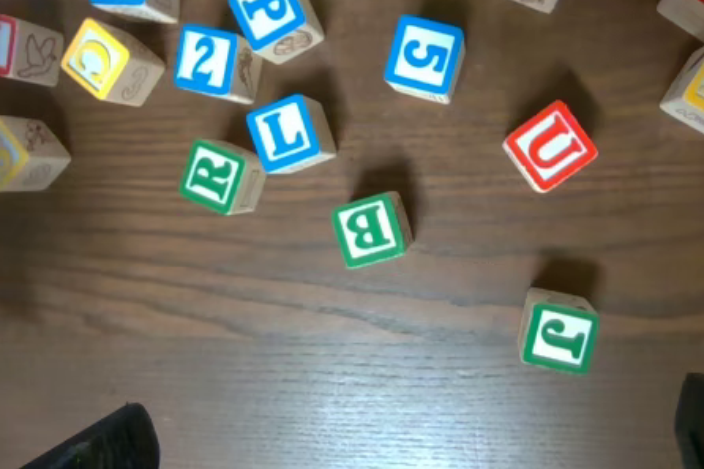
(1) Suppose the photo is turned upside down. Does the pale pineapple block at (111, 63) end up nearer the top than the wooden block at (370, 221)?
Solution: no
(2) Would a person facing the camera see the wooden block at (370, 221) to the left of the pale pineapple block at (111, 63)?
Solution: yes
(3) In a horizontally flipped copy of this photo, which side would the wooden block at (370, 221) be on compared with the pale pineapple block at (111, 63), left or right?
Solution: left
